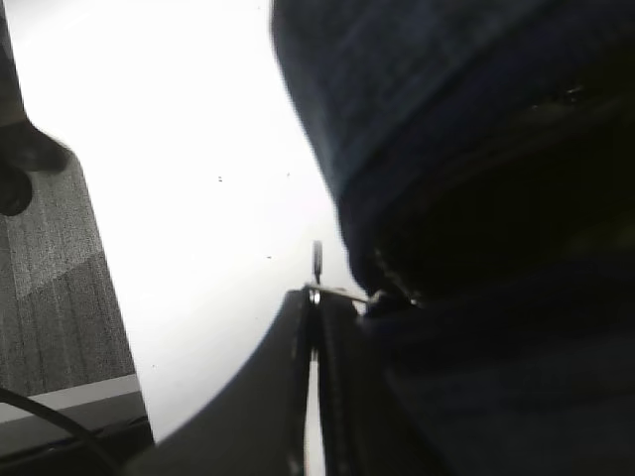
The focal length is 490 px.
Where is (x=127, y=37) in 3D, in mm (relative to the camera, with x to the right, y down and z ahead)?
(-113, -108, 289)

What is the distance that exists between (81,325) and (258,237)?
1.09 m

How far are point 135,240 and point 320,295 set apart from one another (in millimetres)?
147

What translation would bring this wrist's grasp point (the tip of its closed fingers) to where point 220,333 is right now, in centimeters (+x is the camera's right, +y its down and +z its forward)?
(-3.9, 2.1, 7.7)

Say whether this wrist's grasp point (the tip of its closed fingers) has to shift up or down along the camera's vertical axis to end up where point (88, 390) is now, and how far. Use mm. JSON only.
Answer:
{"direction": "down", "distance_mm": 196}

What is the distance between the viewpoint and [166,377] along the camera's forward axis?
0.649 ft

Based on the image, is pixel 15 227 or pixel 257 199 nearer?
pixel 257 199

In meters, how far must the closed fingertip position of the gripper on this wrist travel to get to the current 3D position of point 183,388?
0.10

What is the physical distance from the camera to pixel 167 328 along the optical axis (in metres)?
0.21

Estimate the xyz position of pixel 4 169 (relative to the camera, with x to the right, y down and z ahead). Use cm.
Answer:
(-84.9, -13.7, 132.1)

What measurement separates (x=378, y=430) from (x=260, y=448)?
0.051 feet

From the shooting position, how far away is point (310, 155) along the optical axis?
8.67 inches

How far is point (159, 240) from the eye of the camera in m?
0.23

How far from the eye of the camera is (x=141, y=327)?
0.691 feet

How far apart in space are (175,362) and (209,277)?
0.121 ft

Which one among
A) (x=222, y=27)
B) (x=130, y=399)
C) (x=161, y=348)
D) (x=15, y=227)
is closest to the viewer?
(x=161, y=348)

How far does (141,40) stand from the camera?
284mm

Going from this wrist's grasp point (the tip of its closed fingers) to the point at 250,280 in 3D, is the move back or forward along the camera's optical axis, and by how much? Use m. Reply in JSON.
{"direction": "forward", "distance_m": 0.083}

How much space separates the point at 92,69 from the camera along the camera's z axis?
11.32 inches

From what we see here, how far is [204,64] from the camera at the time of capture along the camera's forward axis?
26.2 cm

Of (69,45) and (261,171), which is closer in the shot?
(261,171)

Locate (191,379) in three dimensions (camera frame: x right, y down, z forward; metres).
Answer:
(-0.051, 0.063, 0.194)

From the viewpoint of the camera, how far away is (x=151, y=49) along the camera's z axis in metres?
0.28

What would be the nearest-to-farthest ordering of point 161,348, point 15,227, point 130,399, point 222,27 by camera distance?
1. point 161,348
2. point 222,27
3. point 130,399
4. point 15,227

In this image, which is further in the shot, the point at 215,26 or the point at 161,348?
the point at 215,26

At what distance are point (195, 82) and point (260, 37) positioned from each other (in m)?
0.04

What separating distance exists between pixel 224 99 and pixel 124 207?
73 mm
